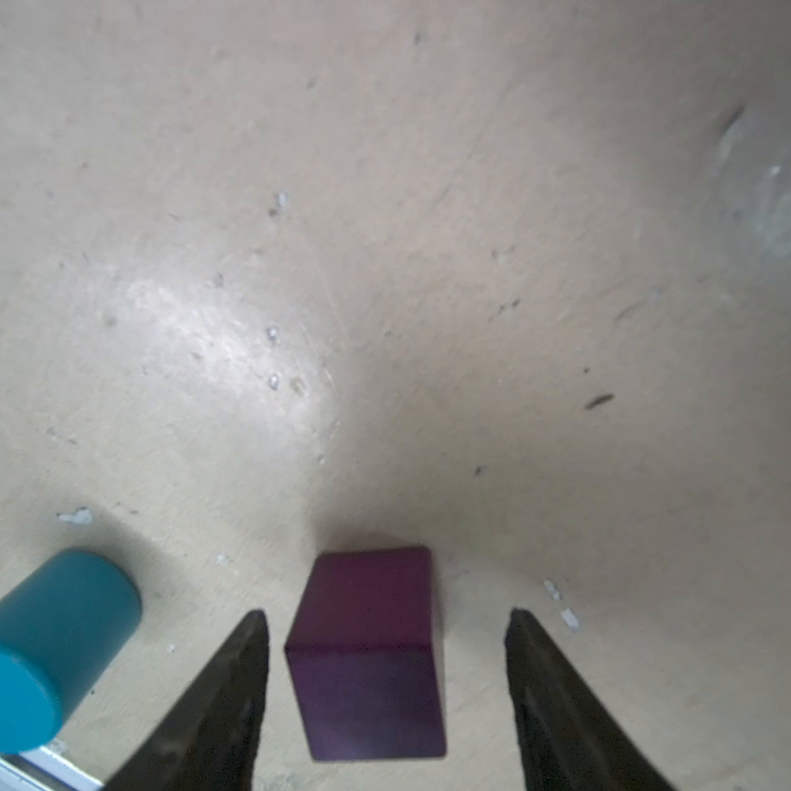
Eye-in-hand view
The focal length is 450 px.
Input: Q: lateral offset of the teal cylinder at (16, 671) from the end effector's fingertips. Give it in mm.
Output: 80 mm left.
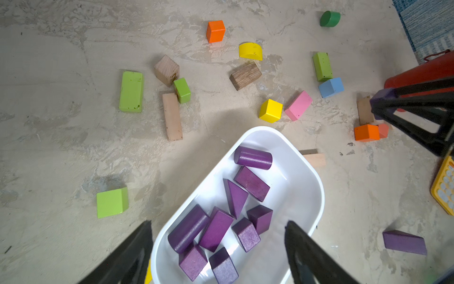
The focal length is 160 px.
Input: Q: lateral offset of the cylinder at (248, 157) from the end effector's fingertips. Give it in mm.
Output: 47 mm right.
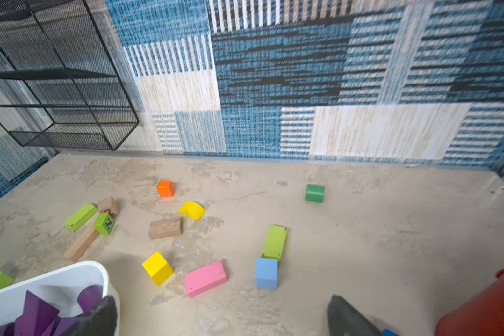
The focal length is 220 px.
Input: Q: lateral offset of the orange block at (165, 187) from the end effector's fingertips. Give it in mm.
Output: 127 mm left.
